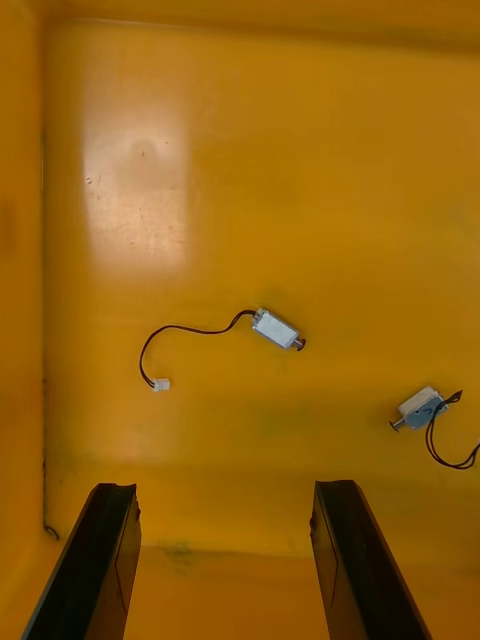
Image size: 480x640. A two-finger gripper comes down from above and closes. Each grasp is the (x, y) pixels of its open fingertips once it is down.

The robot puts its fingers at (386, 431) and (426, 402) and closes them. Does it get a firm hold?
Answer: No

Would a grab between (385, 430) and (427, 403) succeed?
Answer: No

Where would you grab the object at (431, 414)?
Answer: [[395, 387], [433, 431]]

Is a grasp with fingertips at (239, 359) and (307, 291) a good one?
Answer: Yes

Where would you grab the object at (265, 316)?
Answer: [[252, 352], [293, 298]]

